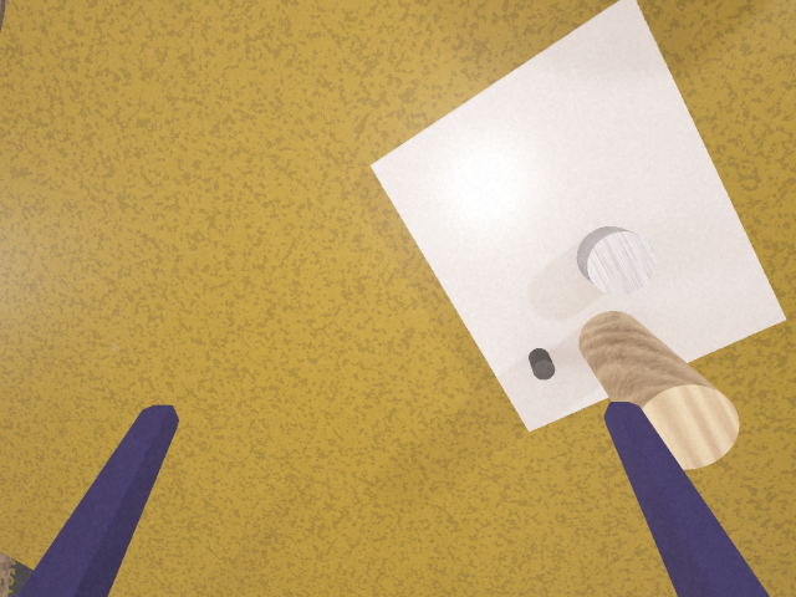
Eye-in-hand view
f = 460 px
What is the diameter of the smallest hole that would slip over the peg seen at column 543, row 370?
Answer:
Roughly 0.008 metres
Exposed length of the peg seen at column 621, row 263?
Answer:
Roughly 0.017 metres
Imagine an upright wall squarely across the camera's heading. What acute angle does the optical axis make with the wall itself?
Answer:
Roughly 17 deg
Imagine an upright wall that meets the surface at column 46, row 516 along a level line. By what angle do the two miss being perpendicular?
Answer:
Roughly 0 deg
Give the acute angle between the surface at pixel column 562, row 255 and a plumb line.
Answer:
Roughly 90 deg
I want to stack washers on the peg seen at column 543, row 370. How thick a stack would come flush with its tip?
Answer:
Roughly 0.013 metres
